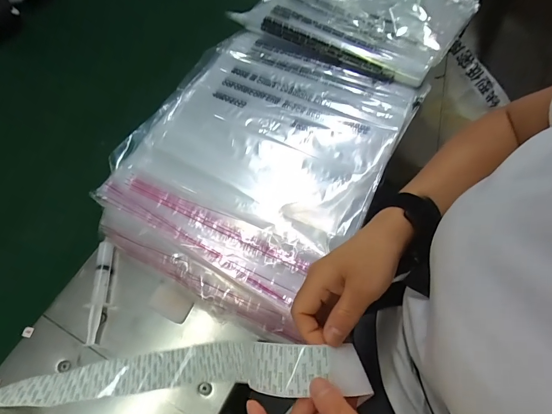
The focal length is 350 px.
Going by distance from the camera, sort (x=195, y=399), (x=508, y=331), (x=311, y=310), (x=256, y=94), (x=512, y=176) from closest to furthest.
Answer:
(x=508, y=331) → (x=512, y=176) → (x=311, y=310) → (x=195, y=399) → (x=256, y=94)

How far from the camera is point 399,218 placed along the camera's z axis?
311 mm

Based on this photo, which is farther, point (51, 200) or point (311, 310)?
point (51, 200)

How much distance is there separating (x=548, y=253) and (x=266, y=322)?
0.892 feet

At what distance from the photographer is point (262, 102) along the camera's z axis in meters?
0.468

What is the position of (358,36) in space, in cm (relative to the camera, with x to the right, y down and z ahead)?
(12.1, -24.9, 50.9)

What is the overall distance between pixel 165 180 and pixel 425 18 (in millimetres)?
481

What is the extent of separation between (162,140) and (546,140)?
1.313 feet

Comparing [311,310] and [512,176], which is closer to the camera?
[512,176]

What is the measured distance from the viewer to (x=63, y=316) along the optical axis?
0.415 metres

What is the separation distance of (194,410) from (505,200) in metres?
0.356

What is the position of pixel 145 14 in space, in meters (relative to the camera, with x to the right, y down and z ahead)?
(-0.277, -0.408, 0.741)

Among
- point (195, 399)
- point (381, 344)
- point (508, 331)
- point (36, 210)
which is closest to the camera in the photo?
point (508, 331)

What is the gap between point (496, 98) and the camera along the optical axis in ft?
2.380

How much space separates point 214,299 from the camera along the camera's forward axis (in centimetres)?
39.6

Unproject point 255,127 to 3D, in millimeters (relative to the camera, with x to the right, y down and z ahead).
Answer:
(-27, -104, 455)

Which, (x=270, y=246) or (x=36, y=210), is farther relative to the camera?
(x=36, y=210)

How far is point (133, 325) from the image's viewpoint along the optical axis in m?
0.397

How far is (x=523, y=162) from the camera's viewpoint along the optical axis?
23.3 centimetres

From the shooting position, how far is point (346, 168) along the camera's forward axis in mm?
421

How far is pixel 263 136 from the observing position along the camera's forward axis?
0.447 m

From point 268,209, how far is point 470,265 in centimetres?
23.0

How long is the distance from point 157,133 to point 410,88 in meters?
0.342
